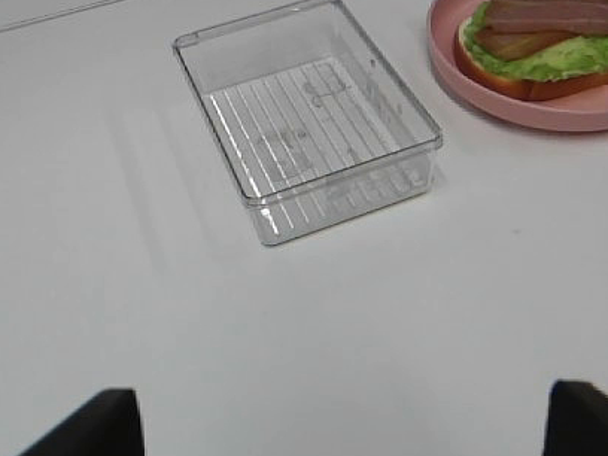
Can you see the plate? Answer in JSON.

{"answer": true}

How much distance separates the camera from the tray near (307, 119) (centimetres)? Answer in JSON.

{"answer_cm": 55.4}

What's the distance to the spot at (541, 35) from the camera position (centimetres)? Answer in JSON.

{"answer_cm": 54.0}

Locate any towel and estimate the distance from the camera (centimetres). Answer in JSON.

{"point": null, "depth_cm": null}

Is the spot at (593, 194) less than 30 cm away from where the picture was taken? Answer in JSON.

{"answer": false}

